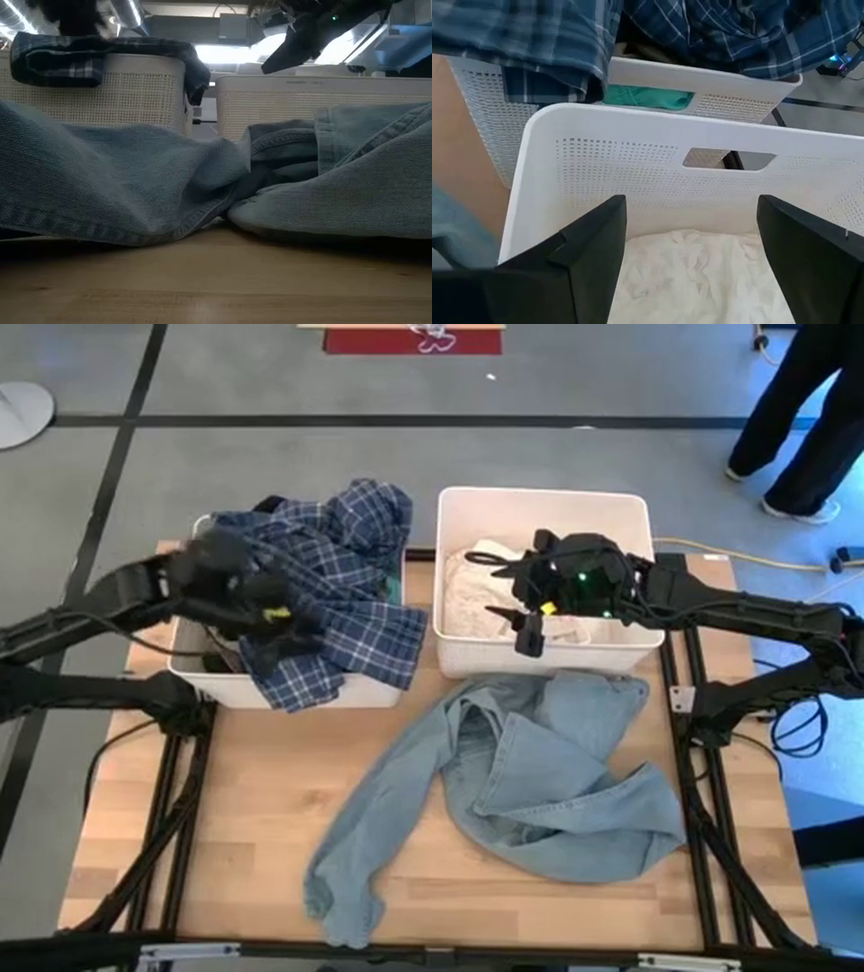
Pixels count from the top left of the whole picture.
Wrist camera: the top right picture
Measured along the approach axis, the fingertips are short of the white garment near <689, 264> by 14.9 centimetres.
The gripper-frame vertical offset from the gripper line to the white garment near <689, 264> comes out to 15.0 centimetres down.
